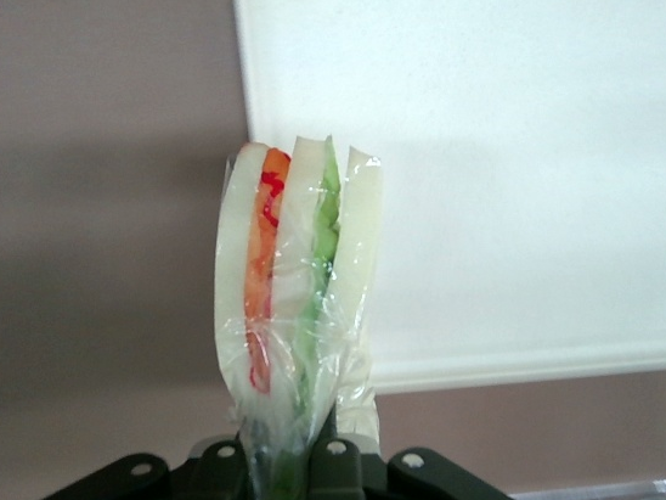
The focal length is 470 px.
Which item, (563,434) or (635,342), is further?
(563,434)

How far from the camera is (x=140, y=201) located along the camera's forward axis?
0.27 meters

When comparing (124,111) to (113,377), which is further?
(113,377)

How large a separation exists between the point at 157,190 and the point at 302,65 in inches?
4.11

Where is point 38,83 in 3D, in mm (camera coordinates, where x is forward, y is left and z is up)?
(246, 149, 84)

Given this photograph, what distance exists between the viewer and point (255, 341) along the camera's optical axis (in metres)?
0.13

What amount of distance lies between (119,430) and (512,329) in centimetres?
26.9

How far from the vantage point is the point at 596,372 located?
1.036 ft

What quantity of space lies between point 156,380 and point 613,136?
0.32 m

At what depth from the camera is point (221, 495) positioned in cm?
9.3

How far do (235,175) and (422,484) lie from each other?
109 mm

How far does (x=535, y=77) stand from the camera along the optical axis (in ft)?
0.82

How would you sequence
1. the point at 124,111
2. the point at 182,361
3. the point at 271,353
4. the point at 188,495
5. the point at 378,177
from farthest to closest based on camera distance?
the point at 182,361, the point at 124,111, the point at 378,177, the point at 271,353, the point at 188,495

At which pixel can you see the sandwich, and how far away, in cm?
[291, 286], 13.7 cm

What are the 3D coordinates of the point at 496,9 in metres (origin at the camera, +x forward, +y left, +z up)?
(0.238, -0.084, 0.123)

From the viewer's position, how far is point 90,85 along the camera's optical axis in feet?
0.81

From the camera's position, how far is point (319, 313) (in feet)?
0.44

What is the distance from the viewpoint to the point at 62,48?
0.790 ft
